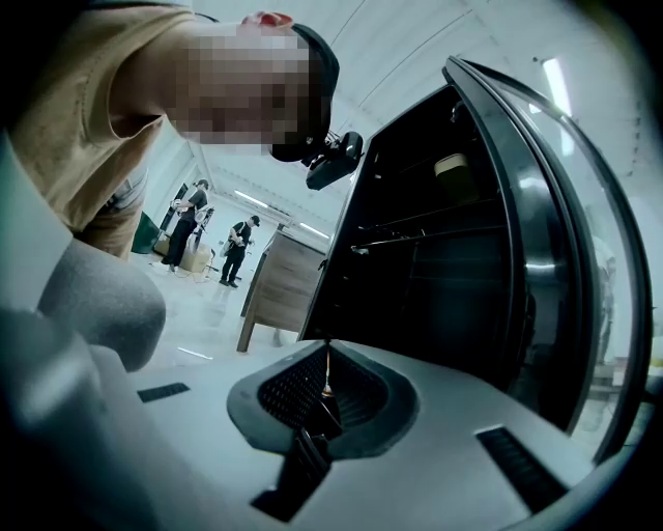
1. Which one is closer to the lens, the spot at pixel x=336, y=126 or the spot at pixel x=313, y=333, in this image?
the spot at pixel x=313, y=333
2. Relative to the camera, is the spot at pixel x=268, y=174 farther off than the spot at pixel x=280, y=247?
yes
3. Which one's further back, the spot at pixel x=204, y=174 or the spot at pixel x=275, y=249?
the spot at pixel x=204, y=174
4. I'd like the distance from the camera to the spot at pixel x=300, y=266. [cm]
~97.6 centimetres
